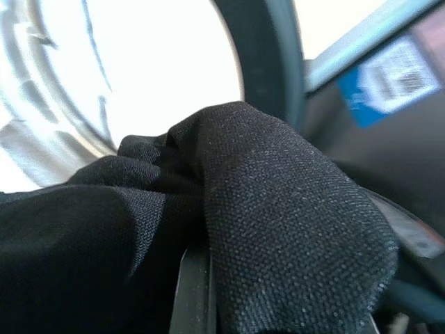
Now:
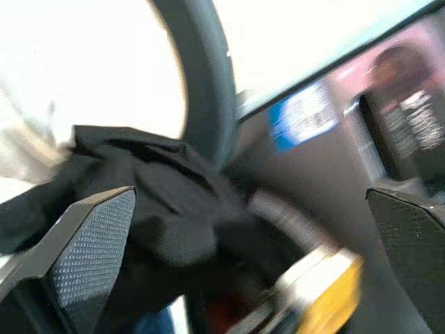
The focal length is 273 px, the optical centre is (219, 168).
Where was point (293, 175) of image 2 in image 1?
[382, 151]
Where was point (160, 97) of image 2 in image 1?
[218, 78]
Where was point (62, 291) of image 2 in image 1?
on the gripper
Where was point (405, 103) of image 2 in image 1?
out of view
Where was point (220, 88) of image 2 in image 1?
[286, 56]
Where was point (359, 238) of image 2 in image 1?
out of view
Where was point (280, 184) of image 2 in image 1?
[365, 164]
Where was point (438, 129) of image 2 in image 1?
out of view
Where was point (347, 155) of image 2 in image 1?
out of view
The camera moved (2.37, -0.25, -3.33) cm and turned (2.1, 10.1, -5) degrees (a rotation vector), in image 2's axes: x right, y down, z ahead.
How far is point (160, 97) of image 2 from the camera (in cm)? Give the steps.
Same point in image 1: (218, 78)
Lens distortion: small
With the camera's turn undone = (218, 78) rotated by (-2.1, -10.1, 5) degrees = (177, 86)
Shift in x = 177 − 160 = 17 px
Pixels from centre = 177 − 219 = -42 px
Depth = (focal length × move right − pixels from centre × move ahead) ÷ shift = (273 × 2.37 − (-42) × (-3.33)) ÷ 17 = (647.01 − 139.86) ÷ 17 = 507.15 ÷ 17 = 29.8 cm
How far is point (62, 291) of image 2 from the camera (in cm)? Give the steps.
Same point in image 1: it moves with the camera, so can't triangulate
Depth ≈ 6.4 cm
